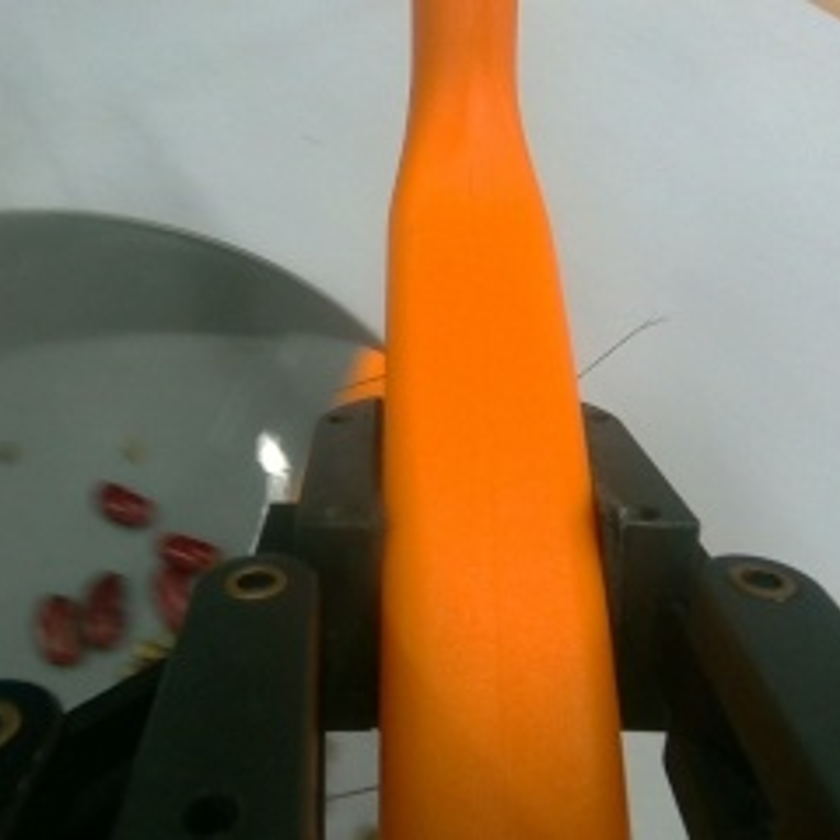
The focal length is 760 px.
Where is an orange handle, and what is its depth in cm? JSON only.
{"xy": [502, 754], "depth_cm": 6.9}
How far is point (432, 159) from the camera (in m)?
0.111
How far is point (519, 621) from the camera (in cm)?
7.5
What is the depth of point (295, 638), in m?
0.063
